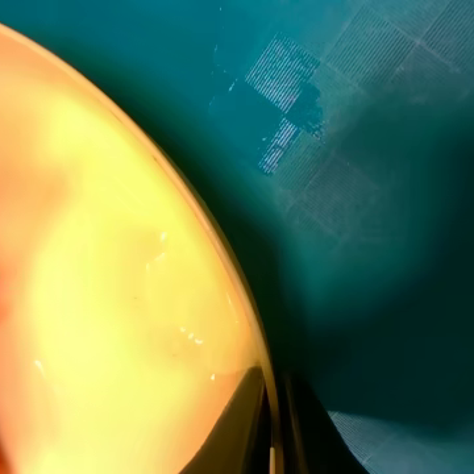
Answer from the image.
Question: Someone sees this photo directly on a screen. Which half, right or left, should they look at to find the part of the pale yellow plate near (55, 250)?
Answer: left

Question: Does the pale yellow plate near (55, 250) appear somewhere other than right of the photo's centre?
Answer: yes

